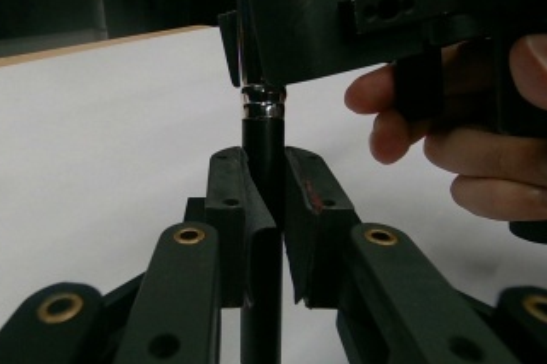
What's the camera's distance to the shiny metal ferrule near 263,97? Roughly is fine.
9 centimetres, roughly.

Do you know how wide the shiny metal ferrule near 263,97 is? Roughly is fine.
Around 1 centimetre across.

